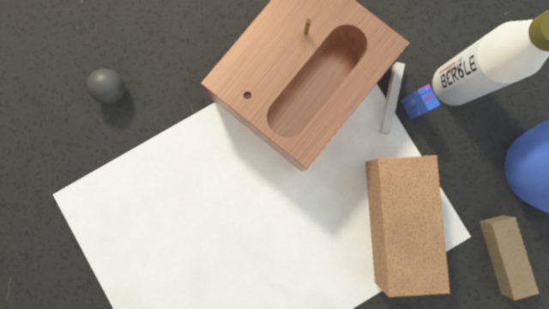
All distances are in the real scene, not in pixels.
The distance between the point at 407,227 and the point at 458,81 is 16.1 centimetres.
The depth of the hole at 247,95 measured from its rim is 1.1 centimetres.
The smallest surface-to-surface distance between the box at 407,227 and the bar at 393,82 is 3.0 centimetres.
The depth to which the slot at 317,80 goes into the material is 4.8 centimetres.
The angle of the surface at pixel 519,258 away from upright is 90°.
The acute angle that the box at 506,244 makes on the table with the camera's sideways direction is 76°.
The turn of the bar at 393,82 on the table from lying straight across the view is 77°.
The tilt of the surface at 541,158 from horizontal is 86°.
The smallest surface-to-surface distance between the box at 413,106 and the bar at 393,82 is 0.8 centimetres.
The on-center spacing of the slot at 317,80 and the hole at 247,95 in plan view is 7.1 centimetres.
